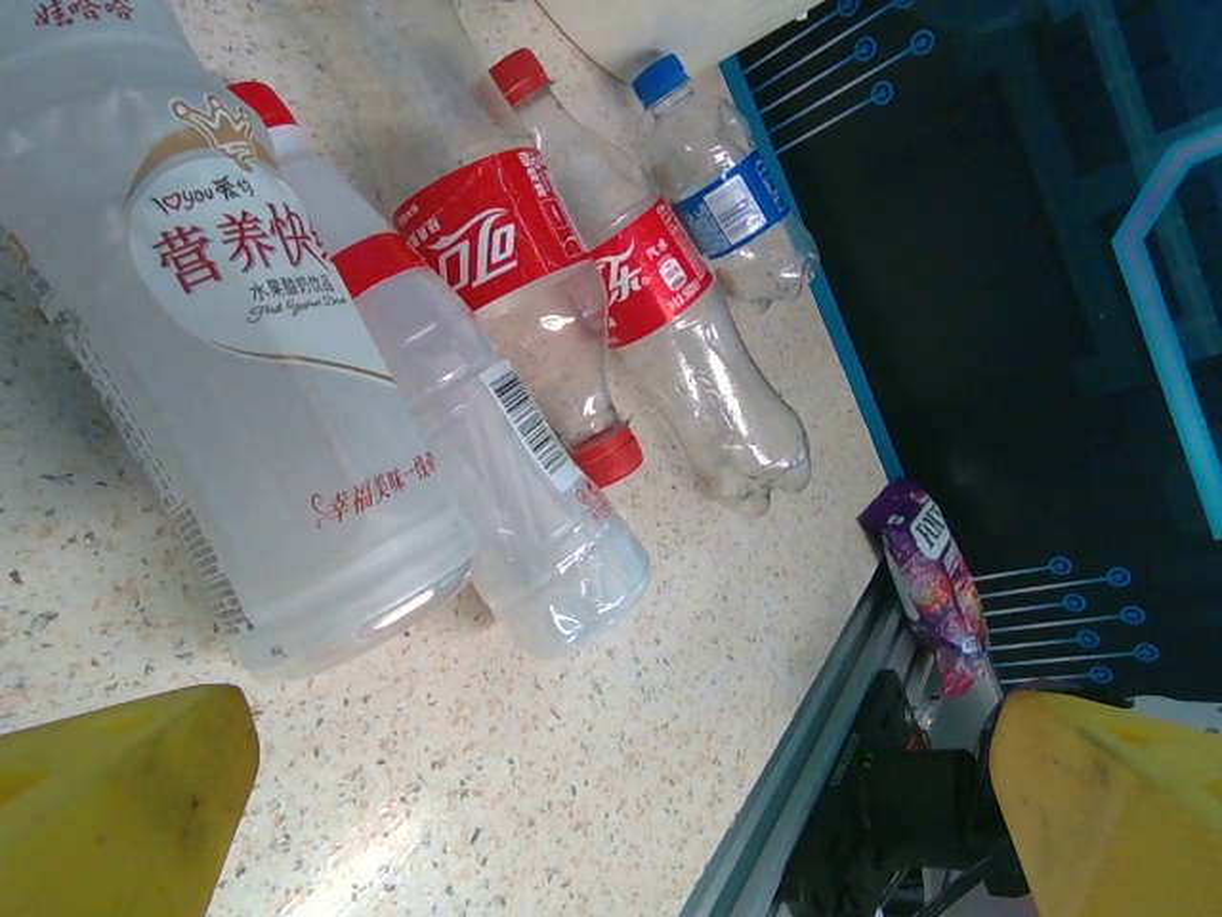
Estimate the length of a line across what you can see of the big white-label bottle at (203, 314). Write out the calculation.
Physical size ≈ 6.2 cm
Edges: (90, 375), (326, 249)
Size in the image = √((326 − 90)² + (375 − 249)²) = 268 px
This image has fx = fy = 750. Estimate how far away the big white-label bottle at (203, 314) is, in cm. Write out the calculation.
Depth = focal length × physical size / size in the image = 750 × 6.2 / 268 = 17.4 cm
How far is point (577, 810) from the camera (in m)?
0.284
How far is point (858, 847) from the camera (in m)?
0.410
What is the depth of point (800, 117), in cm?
63.2
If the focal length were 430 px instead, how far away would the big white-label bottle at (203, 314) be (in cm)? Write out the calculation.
Depth = focal length × physical size / size in the image = 430 × 6.2 / 268 = 9.9 cm
